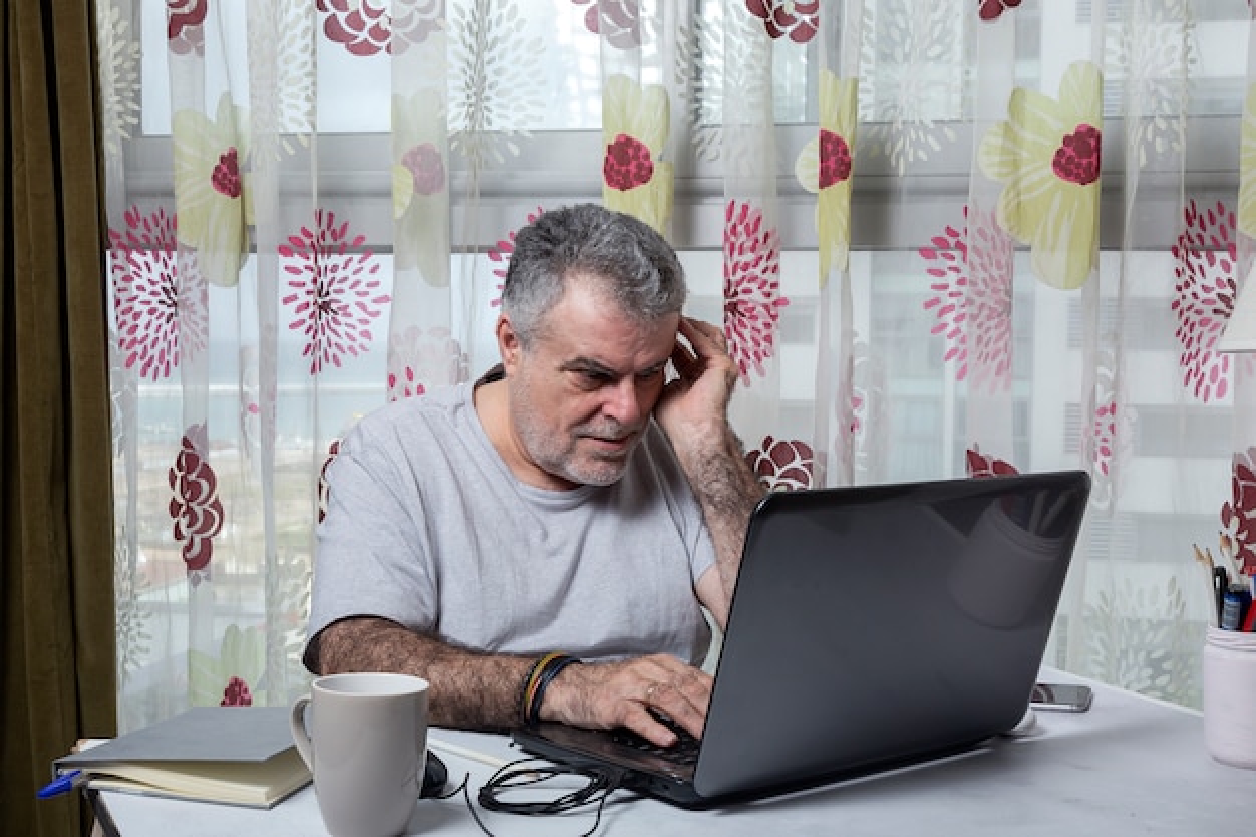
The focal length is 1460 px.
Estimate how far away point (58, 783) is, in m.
1.113
